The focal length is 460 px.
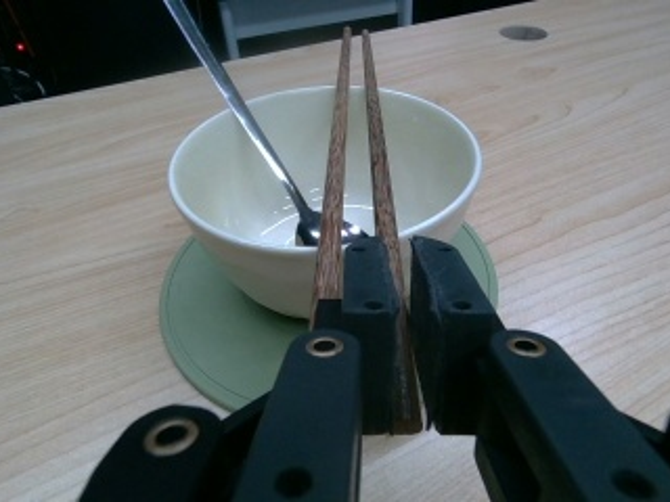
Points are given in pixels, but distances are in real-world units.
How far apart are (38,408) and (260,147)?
140 mm

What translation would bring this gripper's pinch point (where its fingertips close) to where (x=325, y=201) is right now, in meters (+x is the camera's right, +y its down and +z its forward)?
(-0.017, -0.022, 0.024)

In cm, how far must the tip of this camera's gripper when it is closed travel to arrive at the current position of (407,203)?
11.7

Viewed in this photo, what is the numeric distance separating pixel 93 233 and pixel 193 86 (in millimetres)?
198

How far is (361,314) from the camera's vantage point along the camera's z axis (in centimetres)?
7.6

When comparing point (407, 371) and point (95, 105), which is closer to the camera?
point (407, 371)

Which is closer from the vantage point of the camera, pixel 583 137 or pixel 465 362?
pixel 465 362

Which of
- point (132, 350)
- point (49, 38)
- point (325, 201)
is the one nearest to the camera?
point (325, 201)

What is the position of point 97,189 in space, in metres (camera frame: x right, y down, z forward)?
(-0.151, -0.040, 0.295)

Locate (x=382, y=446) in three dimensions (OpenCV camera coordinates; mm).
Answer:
(17, 71, 163)

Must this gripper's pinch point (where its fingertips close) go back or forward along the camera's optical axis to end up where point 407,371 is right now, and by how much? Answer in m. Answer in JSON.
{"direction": "back", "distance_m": 0.023}

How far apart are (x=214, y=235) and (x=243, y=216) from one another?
0.077 m

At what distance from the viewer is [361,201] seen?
0.240 m

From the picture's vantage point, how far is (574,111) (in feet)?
1.115

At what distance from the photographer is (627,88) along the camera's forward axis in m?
0.366

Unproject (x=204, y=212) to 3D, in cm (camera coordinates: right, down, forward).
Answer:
(-5.5, -1.6, 19.5)

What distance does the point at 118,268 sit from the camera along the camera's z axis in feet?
0.786

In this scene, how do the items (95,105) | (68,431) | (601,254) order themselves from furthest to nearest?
1. (95,105)
2. (601,254)
3. (68,431)

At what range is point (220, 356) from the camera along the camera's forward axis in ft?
0.624

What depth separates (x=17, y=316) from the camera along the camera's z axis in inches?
8.60

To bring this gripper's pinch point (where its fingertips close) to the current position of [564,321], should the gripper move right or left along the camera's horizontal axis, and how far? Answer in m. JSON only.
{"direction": "right", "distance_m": 0.088}

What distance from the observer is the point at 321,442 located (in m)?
0.053

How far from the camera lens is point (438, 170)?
20.2 cm

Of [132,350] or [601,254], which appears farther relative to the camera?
[601,254]

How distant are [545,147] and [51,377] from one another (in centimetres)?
31.0

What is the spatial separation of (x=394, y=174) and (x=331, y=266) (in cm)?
12.2

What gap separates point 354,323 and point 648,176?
28.1 cm
